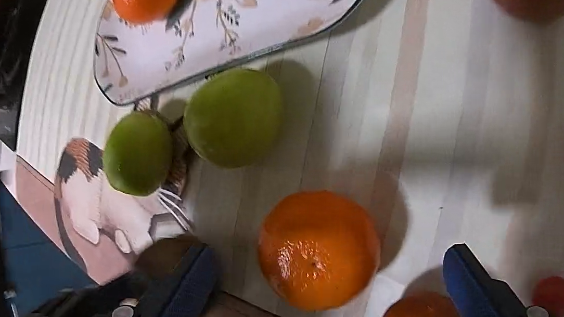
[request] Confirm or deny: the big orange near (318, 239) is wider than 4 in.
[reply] No.
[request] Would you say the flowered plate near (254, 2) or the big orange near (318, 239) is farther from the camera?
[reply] The flowered plate.
